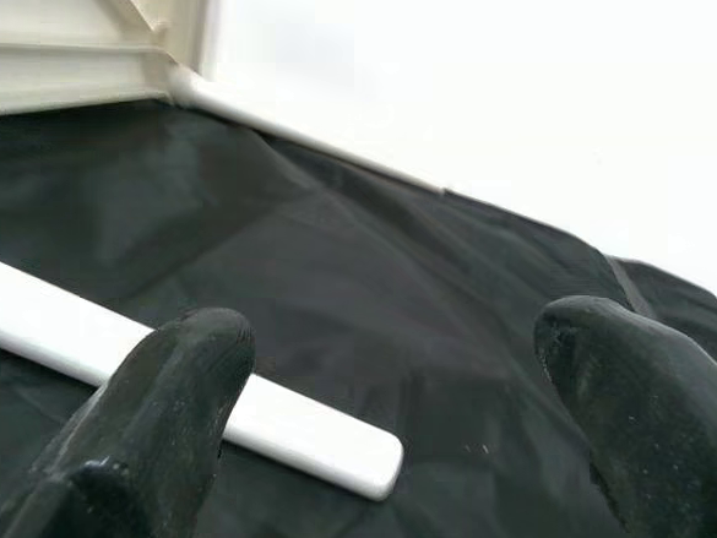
**Could you estimate how much farther the spot at pixel (455, 20) is from the camera than the spot at pixel (471, 316)?
(A) 10.7 centimetres
(B) 22.4 centimetres**
B

**100 centimetres: is the spot at pixel (246, 110) farther than that from the camera?
(A) No
(B) Yes**
A

**From the camera's viewpoint, is the spot at pixel (646, 407) closer in than the spot at pixel (37, 261)?
(A) No
(B) Yes**
B

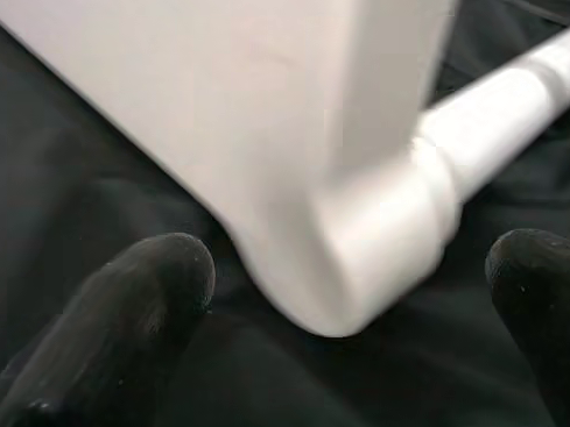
**Could you estimate how much farther the spot at pixel (512, 192) is from the camera than the spot at pixel (379, 320)?
(A) 4.7 centimetres
(B) 9.2 centimetres
(C) 2.4 centimetres
(D) 17.8 centimetres**
A

**20 centimetres: is the spot at pixel (359, 258) farther than that from the camera?
(A) No
(B) Yes**
A

**From the camera's viewpoint, is the spot at pixel (326, 310) closer in than the spot at pixel (564, 128)?
(A) Yes
(B) No**
A

